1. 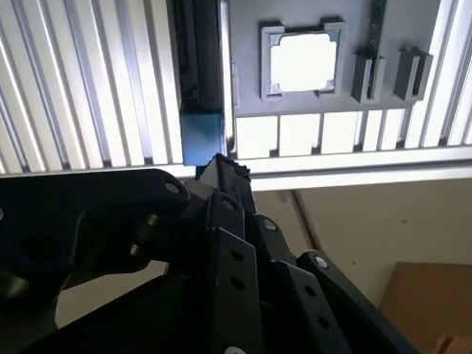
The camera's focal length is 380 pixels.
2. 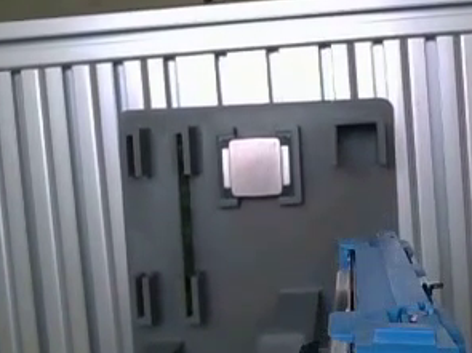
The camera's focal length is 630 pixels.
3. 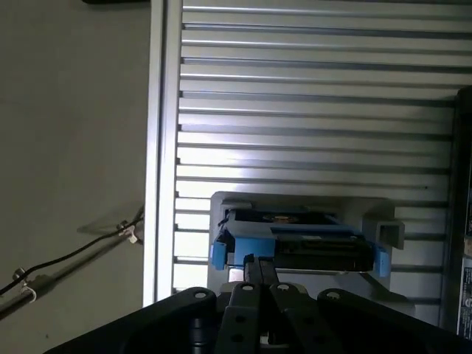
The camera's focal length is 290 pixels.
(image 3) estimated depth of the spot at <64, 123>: 115 cm
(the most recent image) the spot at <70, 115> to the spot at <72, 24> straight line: 37 cm
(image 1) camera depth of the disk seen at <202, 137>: 18 cm
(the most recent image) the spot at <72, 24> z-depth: 114 cm
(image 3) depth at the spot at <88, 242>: 116 cm
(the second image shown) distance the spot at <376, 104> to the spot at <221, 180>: 13 cm
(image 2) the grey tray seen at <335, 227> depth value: 47 cm
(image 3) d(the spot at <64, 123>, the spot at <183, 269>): 107 cm
